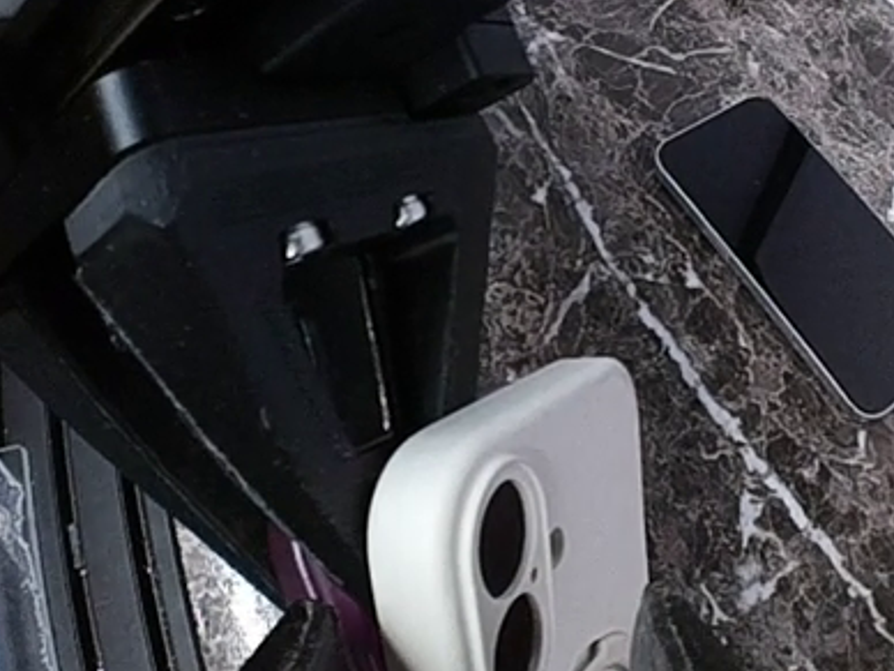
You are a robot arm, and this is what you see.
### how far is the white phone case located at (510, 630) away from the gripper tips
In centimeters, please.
Something like 0.5 centimeters.

